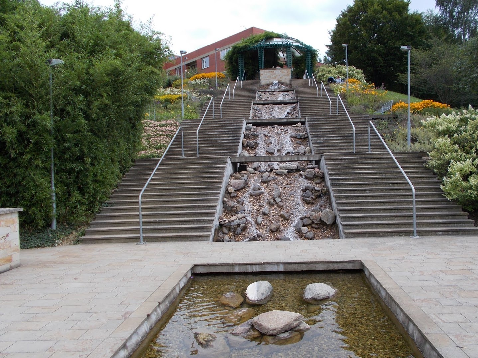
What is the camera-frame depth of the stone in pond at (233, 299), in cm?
500.8
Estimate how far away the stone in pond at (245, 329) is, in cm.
408.2
